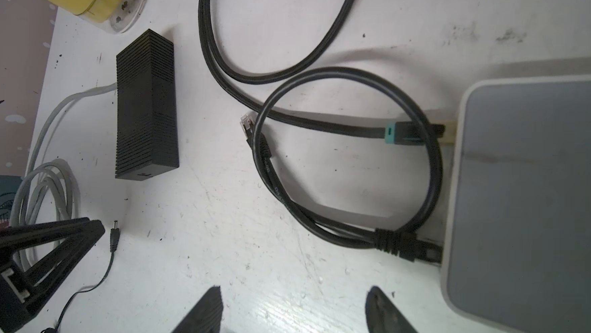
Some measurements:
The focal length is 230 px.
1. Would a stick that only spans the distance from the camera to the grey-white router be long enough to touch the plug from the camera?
no
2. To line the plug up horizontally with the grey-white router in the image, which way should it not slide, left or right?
left
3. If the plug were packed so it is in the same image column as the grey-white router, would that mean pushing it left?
no
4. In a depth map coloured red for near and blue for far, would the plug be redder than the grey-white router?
no
